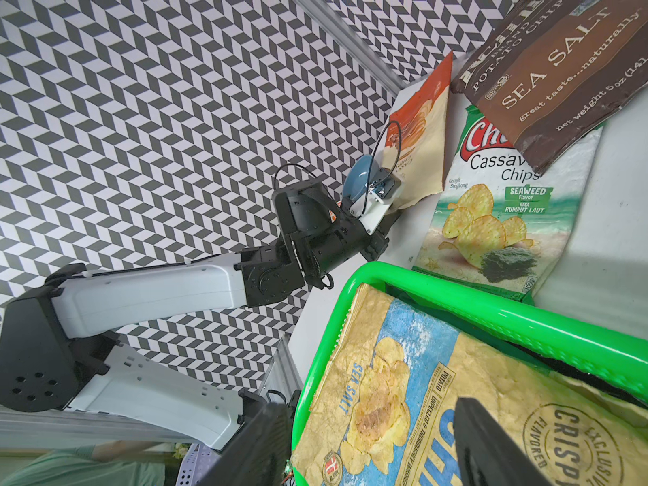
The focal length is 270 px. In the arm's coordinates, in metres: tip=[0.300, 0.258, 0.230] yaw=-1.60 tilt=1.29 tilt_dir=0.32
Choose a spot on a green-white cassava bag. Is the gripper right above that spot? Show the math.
Green-white cassava bag: at (503, 201)
Where the gripper would land: (528, 440)
Offset right in the picture: about 0.025 m (as if seen from straight overhead; perspective puts the point's pixel left of the landing spot)
Offset up in the picture: about 0.227 m
Picture right, in the arm's axes = (cos(yaw), sin(yaw)) = (cos(-1.60), sin(-1.60)) = (-0.029, -1.000)
Picture up, in the arm's axes = (-sin(yaw), cos(yaw)) = (1.000, -0.029)
Move = offset right * picture right + offset up * picture up = 0.025 * (-0.029, -1.000) + 0.227 * (1.000, -0.029) = (0.226, -0.032) m
Goal = tip + move = (0.300, 0.258) + (0.226, -0.032) = (0.526, 0.226) m
Distance to move = sqrt(0.226^2 + (-0.032)^2) = 0.228 m
Lined up (within 0.02 m)? 0.228 >= 0.02, so no
